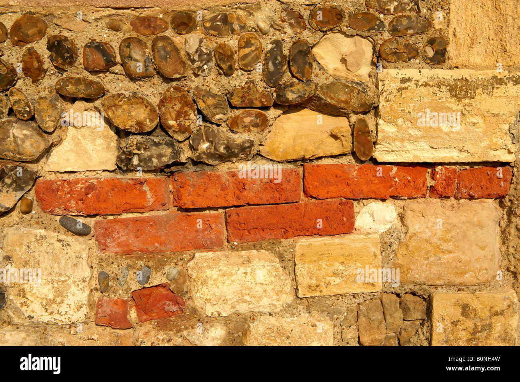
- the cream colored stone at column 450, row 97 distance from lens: 75.5 cm
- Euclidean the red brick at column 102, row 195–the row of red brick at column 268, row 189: 27.6 cm
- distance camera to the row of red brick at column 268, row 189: 76.1 cm
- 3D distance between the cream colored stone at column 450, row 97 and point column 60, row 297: 73.6 cm
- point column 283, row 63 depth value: 73.0 cm
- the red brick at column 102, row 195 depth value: 73.8 cm
